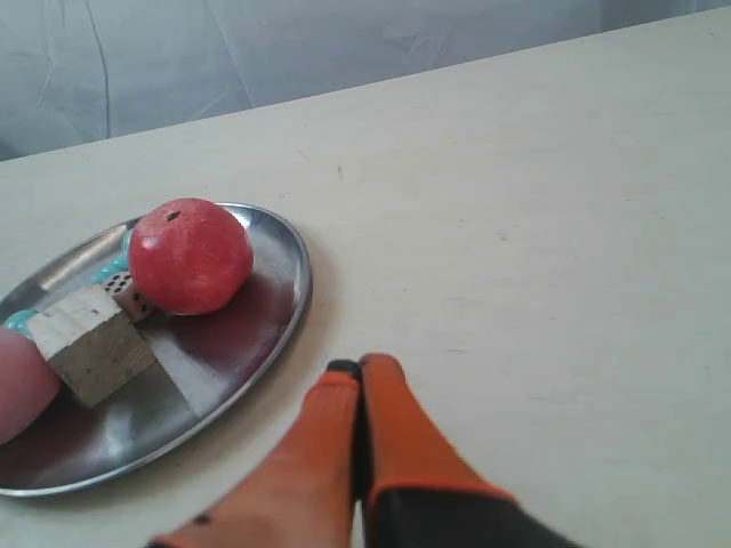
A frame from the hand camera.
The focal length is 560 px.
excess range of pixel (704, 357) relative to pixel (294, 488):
22.2 cm
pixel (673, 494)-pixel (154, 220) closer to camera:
pixel (673, 494)
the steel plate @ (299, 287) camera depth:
40.3 cm
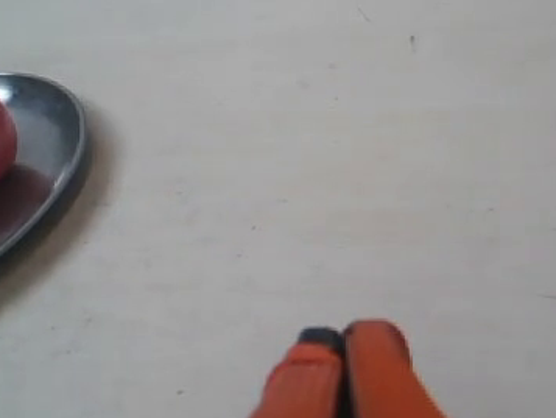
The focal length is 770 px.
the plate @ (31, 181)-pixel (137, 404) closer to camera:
pixel (137, 404)
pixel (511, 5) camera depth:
52.5 cm
